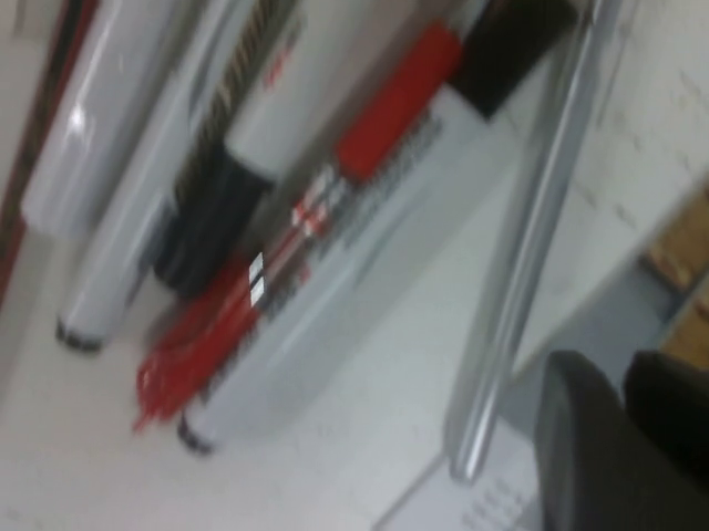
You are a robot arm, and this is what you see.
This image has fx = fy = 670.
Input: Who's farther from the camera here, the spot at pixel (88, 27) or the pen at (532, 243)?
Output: pen at (532, 243)
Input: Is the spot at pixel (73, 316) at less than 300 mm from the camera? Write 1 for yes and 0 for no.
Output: 1
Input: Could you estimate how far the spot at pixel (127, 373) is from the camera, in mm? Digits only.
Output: 205
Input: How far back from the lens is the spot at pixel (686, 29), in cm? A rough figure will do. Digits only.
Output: 18
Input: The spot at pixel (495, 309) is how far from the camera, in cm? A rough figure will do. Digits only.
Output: 21
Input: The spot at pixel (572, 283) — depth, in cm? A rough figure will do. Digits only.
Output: 20
